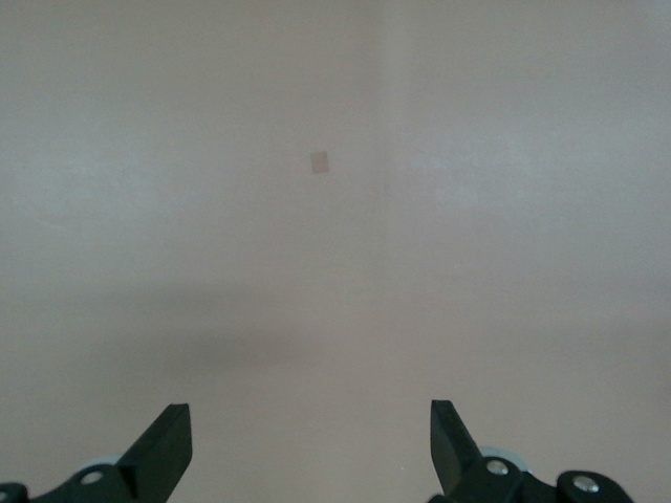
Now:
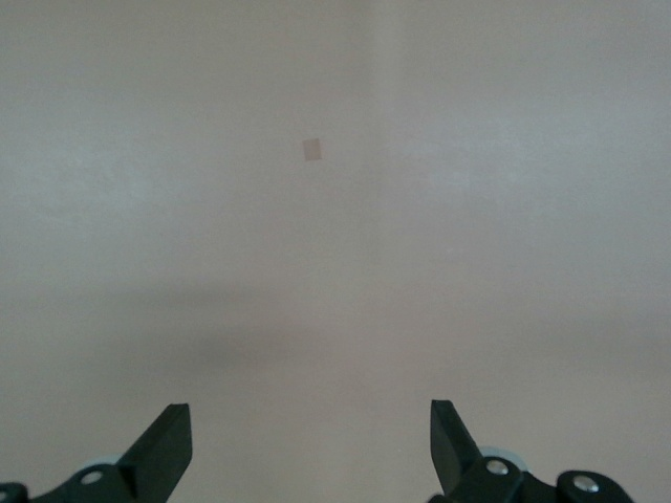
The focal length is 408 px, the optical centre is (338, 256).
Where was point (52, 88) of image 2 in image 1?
[60, 96]
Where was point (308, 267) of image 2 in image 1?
[313, 281]
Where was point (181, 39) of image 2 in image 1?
[191, 49]
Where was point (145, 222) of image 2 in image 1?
[149, 232]
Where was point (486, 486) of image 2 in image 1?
on the gripper
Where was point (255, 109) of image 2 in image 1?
[263, 121]
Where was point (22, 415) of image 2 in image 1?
[18, 426]
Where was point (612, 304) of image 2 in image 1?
[620, 323]
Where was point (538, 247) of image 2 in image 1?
[545, 265]
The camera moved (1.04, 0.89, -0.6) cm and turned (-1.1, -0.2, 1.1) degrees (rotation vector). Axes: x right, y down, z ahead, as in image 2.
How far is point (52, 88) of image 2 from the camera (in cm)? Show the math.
Same point in image 1: (60, 96)
Lens distortion: small
Without the rotation = (60, 96) rotated by (1.1, 0.2, -1.1) degrees = (57, 93)
Shift in x = 57 - 52 = 5 px, too small to triangulate
Estimated depth ≈ 57.0 cm
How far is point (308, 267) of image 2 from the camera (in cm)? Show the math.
Same point in image 1: (313, 281)
Lens distortion: small
Without the rotation = (313, 281) rotated by (1.1, 0.2, -1.1) degrees = (315, 274)
Shift in x = 315 - 308 = 7 px, too small to triangulate
Estimated depth ≈ 59.6 cm
